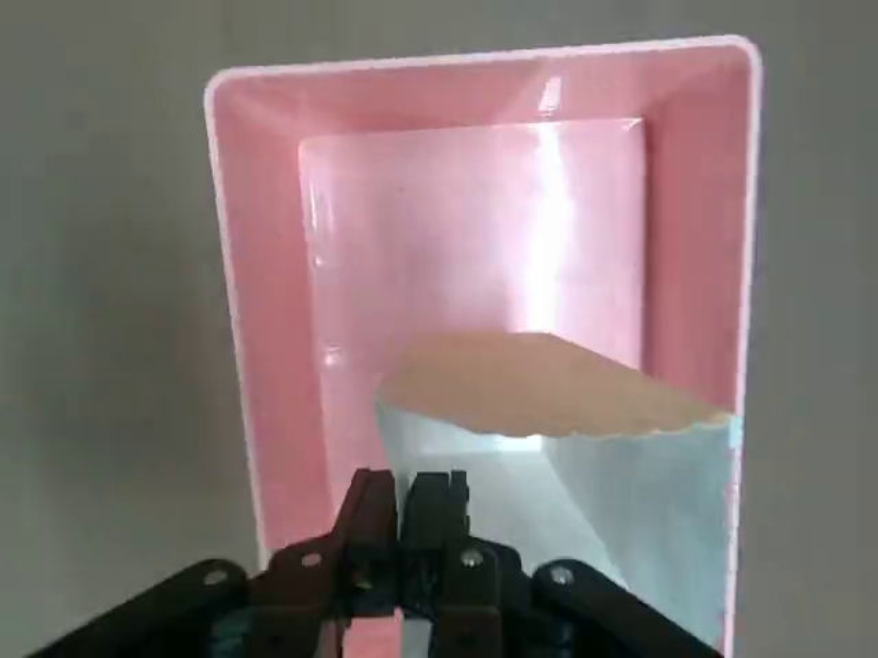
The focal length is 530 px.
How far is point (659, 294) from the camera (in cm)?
32.5
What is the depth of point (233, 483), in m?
0.371
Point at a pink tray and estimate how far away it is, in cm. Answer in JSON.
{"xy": [563, 191], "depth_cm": 32.8}
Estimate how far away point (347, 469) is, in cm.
36.4
